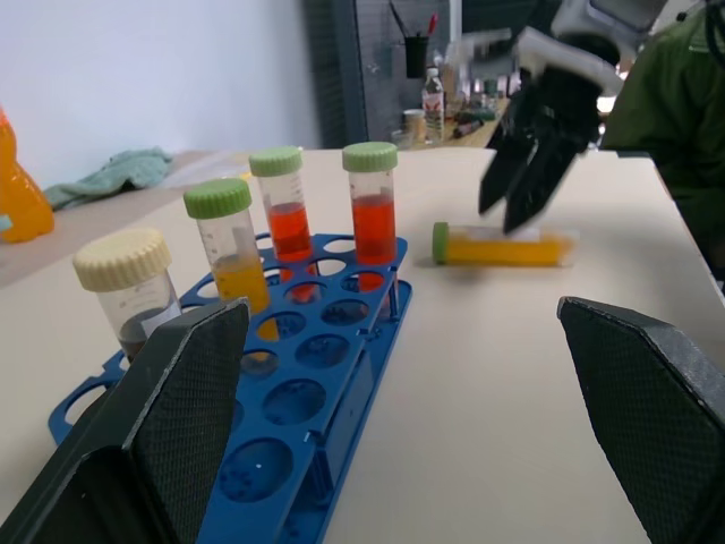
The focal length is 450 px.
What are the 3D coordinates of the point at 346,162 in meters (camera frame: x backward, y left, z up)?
(-0.278, 0.012, 0.068)

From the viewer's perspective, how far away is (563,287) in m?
0.33

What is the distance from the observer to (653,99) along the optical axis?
2.875 feet

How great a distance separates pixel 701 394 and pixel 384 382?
8.39 inches

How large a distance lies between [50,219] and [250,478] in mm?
577

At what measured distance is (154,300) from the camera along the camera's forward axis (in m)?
0.18

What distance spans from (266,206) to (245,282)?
74 mm

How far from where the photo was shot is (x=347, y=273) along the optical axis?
293 mm

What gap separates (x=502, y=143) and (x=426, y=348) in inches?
7.12

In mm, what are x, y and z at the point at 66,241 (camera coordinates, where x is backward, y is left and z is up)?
(-544, 372, 37)

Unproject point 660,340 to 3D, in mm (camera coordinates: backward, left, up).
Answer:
(-70, -47, -11)

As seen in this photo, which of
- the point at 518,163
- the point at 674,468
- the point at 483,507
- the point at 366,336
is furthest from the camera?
the point at 518,163

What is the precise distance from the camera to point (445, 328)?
305mm

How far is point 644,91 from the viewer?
87.7 centimetres

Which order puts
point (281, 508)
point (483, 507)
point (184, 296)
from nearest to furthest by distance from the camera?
point (281, 508), point (483, 507), point (184, 296)

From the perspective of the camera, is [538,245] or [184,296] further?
[538,245]

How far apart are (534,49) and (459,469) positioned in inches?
10.10

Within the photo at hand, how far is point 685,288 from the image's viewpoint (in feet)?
1.04

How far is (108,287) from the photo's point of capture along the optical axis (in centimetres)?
16.5

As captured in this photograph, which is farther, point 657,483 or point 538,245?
point 538,245

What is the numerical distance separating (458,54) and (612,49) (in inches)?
3.84

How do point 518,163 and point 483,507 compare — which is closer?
point 483,507

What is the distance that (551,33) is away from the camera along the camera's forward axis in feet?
0.94
